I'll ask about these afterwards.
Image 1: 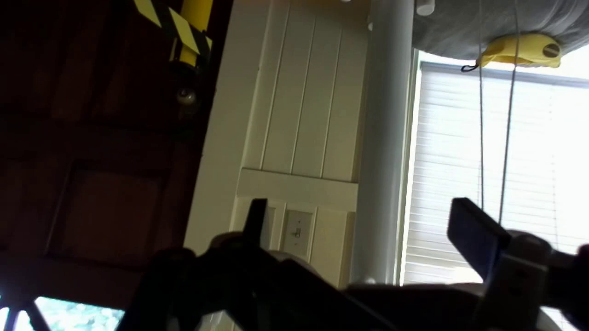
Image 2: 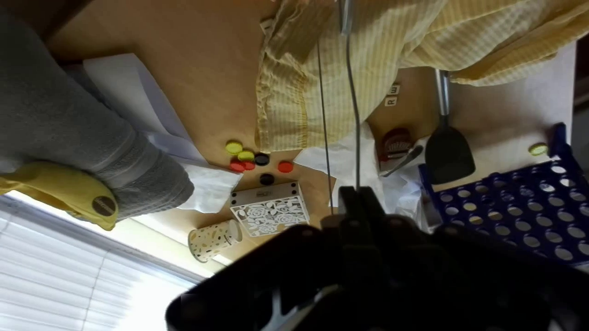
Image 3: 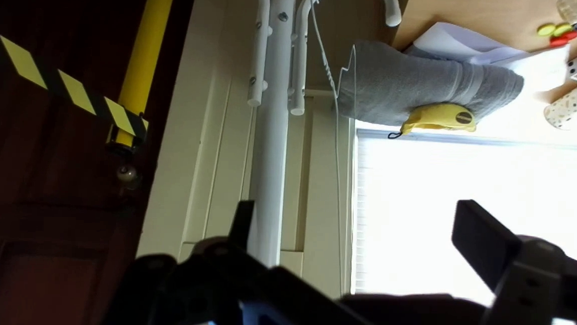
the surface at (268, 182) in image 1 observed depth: 0.912 meters
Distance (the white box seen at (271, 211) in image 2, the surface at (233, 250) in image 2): 0.269 meters
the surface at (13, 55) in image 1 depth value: 1.069 meters
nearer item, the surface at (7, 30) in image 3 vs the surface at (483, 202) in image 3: the surface at (483, 202) in image 3
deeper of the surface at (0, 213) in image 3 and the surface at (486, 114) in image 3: the surface at (0, 213) in image 3
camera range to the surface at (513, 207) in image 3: 1.013 meters
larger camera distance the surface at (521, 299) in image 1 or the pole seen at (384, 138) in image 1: the pole seen at (384, 138) in image 1
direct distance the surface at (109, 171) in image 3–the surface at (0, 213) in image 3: 0.319 meters
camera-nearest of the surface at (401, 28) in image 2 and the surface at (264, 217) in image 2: the surface at (401, 28) in image 2
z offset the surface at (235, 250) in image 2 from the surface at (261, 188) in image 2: 0.226 meters
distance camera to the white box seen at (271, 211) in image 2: 0.744 meters
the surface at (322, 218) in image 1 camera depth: 0.891 meters
